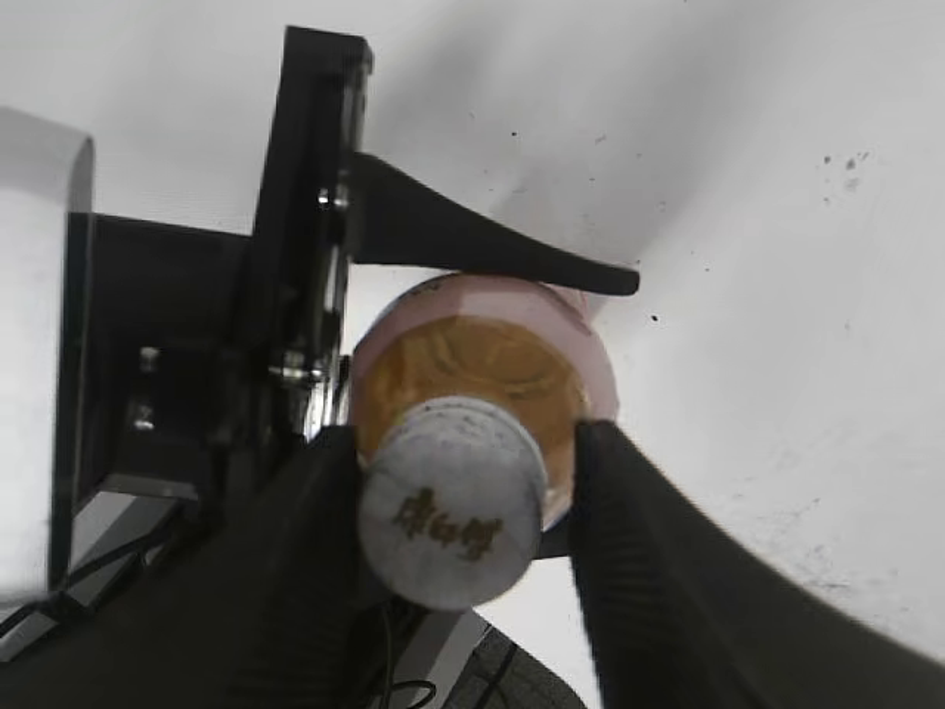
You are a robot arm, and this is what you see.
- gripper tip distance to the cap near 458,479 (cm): 1.4
